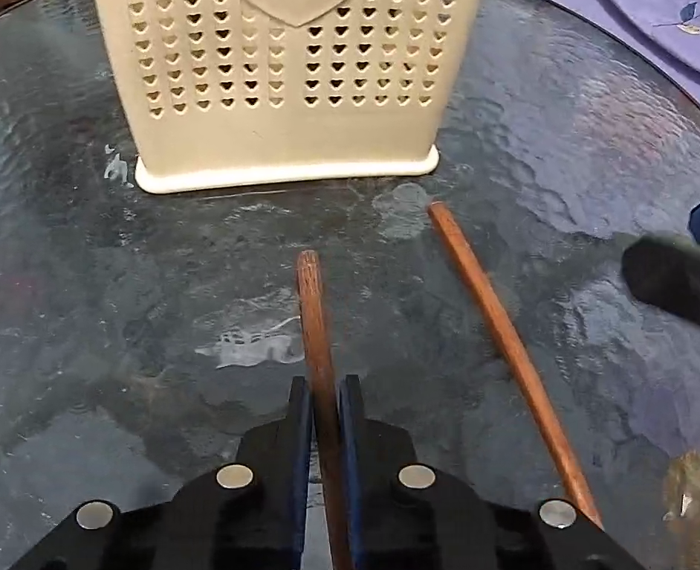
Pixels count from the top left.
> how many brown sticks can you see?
there are two brown sticks.
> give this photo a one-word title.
gripping
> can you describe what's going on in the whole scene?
a black gripper is reaching over a dark, textured glass tabletop, with a thin brown stick between its jaws. another similar stick lies off to the right, and a cream plastic container with rows of little heart-shaped holes stands at the back. bits of purple show near the upper right corner.
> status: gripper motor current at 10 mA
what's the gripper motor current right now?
10 mA
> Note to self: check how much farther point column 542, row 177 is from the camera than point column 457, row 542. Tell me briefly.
Close to 14.9 cm.
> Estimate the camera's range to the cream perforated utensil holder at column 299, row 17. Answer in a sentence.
It's 12.8 cm away.
